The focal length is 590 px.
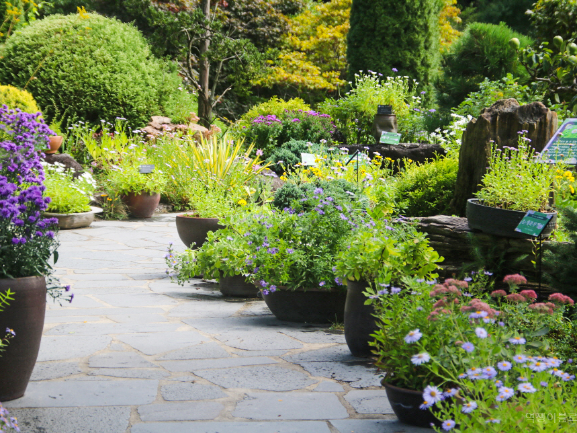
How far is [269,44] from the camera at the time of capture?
1912 centimetres

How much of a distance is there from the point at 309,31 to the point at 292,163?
10347mm

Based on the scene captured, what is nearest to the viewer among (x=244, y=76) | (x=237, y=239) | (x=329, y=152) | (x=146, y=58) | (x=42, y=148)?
(x=42, y=148)

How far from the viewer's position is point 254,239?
4.27 meters

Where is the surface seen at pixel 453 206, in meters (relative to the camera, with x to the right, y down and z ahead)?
(1.48, -0.09, 5.26)

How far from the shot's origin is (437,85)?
37.1 ft

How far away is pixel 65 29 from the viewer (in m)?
11.4

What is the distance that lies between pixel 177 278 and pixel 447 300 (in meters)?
3.19

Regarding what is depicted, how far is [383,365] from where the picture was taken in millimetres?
2500

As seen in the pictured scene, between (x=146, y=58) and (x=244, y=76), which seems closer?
(x=146, y=58)

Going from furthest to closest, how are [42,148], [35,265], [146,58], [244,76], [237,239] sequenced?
[244,76] → [146,58] → [237,239] → [42,148] → [35,265]

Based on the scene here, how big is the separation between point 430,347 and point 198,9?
12771mm

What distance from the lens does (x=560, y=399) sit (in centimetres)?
179

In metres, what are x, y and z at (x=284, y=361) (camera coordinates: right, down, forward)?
(-0.02, 0.81, 3.29)

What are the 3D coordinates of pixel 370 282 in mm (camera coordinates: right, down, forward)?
(409, 330, 2928)

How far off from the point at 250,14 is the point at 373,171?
12.8 m

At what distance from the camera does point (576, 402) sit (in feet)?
6.89

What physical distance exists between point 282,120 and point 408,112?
8.09 ft

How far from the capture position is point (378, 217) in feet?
12.0

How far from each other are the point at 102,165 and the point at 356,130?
4877mm

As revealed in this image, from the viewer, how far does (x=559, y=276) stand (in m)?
3.32

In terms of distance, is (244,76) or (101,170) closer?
(101,170)

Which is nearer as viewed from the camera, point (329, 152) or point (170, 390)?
point (170, 390)
